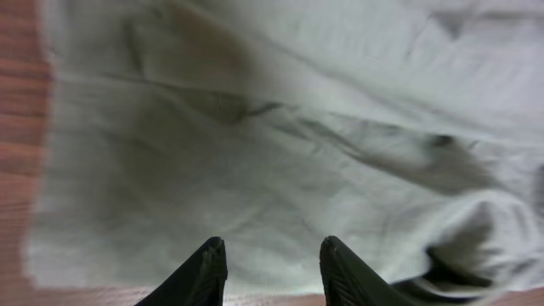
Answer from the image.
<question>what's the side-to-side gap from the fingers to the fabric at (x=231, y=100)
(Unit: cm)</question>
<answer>2.6 centimeters left</answer>
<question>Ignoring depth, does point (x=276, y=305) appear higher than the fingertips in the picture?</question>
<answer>No</answer>
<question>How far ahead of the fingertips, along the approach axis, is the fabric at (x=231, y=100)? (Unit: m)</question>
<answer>Around 0.097 meters</answer>
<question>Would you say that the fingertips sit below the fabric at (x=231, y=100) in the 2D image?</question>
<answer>Yes</answer>
